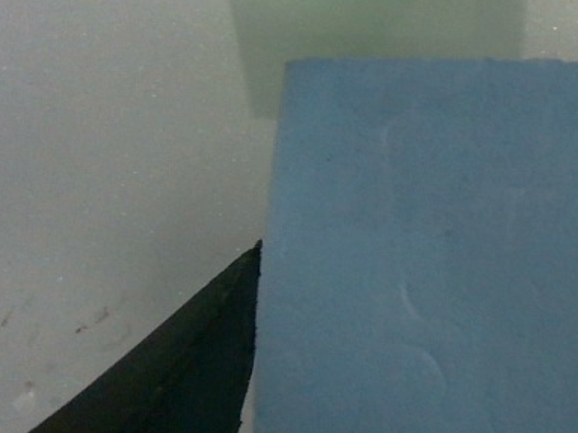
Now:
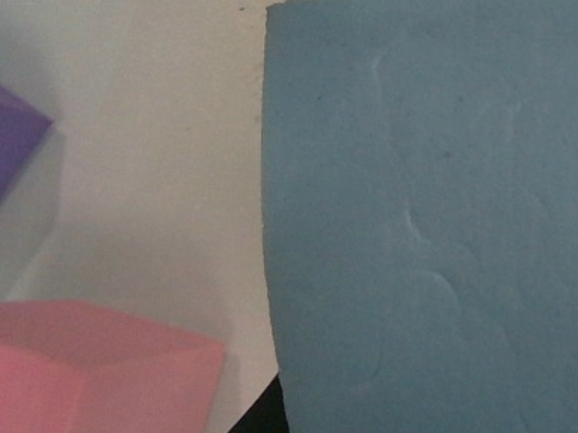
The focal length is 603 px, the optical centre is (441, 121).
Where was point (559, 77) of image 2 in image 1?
moved
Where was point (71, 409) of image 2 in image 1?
out of view
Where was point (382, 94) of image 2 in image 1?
moved
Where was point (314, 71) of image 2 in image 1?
moved
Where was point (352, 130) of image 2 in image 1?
moved
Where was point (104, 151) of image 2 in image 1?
out of view
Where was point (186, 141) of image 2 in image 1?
out of view
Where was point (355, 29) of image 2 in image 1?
moved
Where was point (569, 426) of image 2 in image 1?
out of view
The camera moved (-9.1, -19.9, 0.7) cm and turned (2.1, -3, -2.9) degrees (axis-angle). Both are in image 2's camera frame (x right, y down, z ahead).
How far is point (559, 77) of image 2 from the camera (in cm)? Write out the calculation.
Same point in image 1: it moved, so can't triangulate
Depth ≈ 6.1 cm
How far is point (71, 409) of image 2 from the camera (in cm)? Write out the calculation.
Same point in image 1: out of view, so can't triangulate
Depth ≈ 13.1 cm
